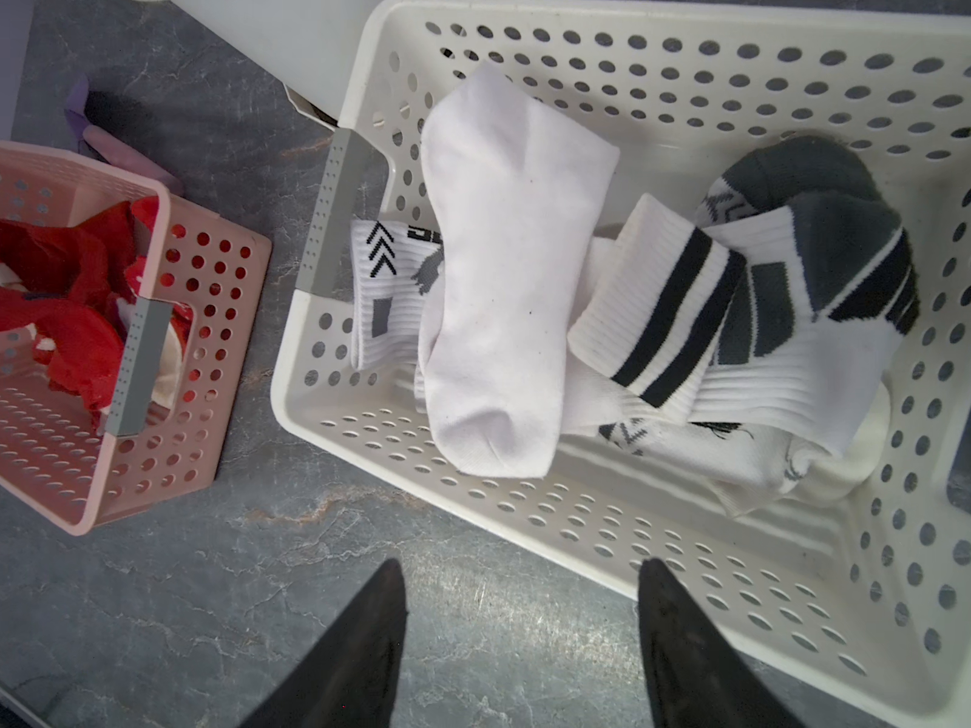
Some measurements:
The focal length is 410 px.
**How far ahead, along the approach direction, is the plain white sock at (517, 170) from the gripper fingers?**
137 millimetres.

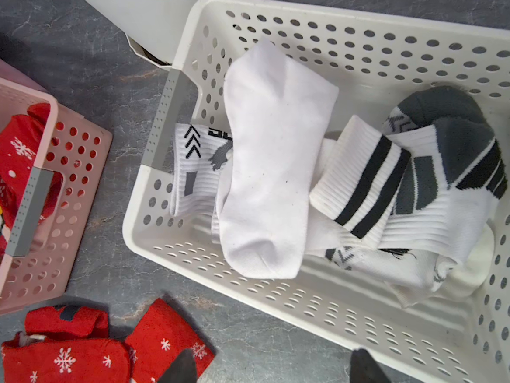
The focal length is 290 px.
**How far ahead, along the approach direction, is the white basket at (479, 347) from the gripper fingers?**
83 millimetres.

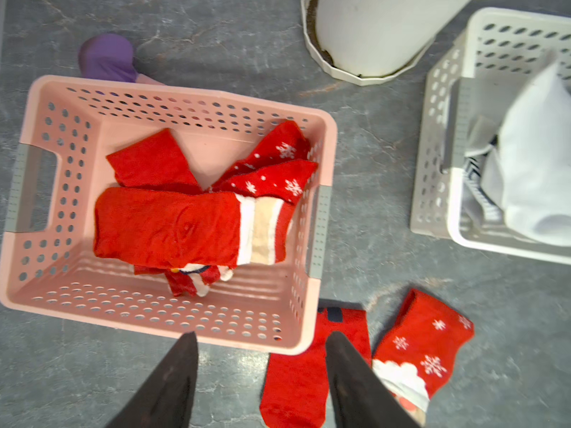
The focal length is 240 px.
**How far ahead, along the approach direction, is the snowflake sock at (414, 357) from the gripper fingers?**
117 millimetres.

